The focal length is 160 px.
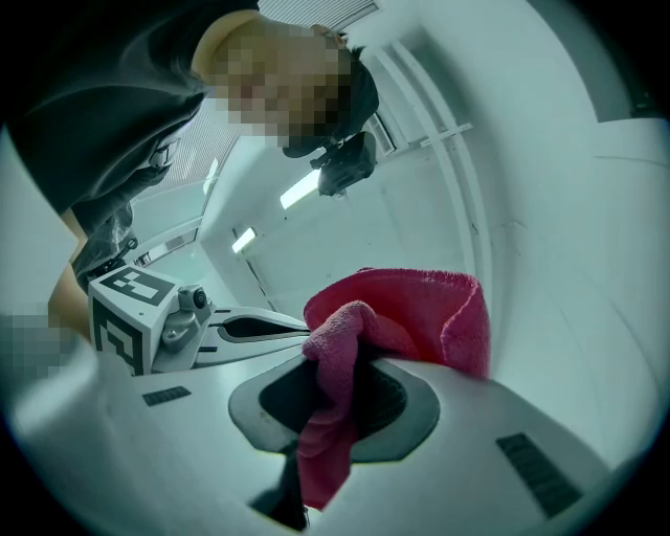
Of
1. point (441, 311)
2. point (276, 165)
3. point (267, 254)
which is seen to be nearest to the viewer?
point (441, 311)

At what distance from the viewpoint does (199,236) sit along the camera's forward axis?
2.886 m

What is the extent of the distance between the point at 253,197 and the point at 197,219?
111.1 cm

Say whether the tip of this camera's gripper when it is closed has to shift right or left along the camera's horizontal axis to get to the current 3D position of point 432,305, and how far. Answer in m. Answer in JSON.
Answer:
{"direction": "right", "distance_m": 0.064}

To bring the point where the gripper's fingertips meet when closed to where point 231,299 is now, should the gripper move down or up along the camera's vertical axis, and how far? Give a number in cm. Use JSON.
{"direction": "down", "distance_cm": 78.0}

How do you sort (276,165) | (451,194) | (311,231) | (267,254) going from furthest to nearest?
1. (267,254)
2. (311,231)
3. (276,165)
4. (451,194)

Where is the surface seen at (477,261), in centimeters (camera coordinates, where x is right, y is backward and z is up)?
(130.8, -118.6, 6.2)

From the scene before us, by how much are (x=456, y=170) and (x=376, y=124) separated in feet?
2.789

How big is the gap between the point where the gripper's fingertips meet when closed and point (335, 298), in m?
0.032

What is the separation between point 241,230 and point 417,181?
13.189 ft

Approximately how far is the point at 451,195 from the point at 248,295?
4695 millimetres

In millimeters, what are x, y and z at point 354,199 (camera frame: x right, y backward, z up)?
(242, -2103, 957)

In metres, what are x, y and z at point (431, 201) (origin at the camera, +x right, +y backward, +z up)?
(1.120, -1.631, 0.785)

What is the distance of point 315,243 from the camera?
9.162ft

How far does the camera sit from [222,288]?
351.1cm

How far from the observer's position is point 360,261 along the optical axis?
2.501 m

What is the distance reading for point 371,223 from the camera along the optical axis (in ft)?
7.034

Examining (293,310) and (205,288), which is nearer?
(205,288)

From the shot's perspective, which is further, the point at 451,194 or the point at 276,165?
the point at 276,165

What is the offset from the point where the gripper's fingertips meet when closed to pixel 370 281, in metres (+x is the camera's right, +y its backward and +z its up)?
(0.030, -0.003, 0.044)

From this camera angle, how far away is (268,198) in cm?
283.0

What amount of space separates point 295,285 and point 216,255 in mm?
2316

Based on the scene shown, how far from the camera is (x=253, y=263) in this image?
13.639 feet

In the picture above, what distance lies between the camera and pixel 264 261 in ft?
12.595

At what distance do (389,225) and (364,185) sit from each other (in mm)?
628

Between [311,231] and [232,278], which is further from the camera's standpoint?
[232,278]

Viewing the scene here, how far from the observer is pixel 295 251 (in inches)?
123.16
